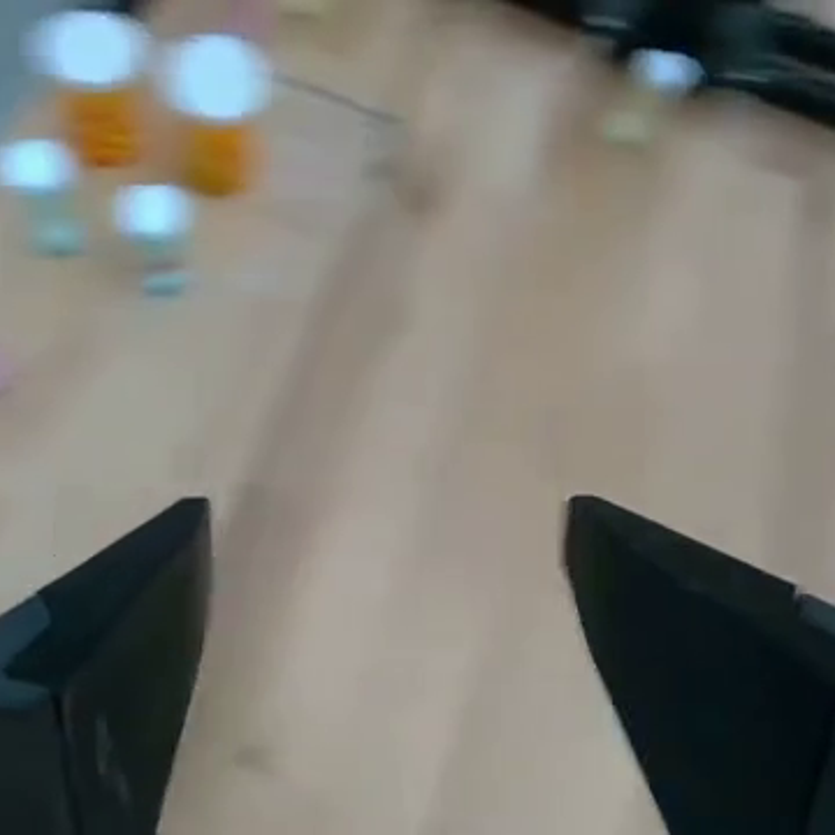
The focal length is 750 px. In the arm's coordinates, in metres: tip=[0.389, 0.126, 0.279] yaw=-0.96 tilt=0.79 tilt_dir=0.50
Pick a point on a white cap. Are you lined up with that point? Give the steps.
White cap: at (214, 73)
Where the gripper would land if it went straight down: (275, 687)
Gap right in the image ≈ -0.044 m
Gap up in the image ≈ 0.267 m
Image right, in the arm's axes = (cos(yaw), sin(yaw)) = (cos(-0.96), sin(-0.96)) = (0.574, -0.819)
Image up, in the arm's axes = (-sin(yaw), cos(yaw)) = (0.819, 0.574)
Move = gap right · image right + gap up · image up = -0.044 · (0.574, -0.819) + 0.267 · (0.819, 0.574) = (0.193, 0.189) m
Goal = tip + move = (0.389, 0.126) + (0.193, 0.189) = (0.582, 0.315) m
Distance to move = √(0.193² + 0.189²) = 0.270 m
Lined up (within 0.02 m)? 0.270 ≥ 0.02, so no
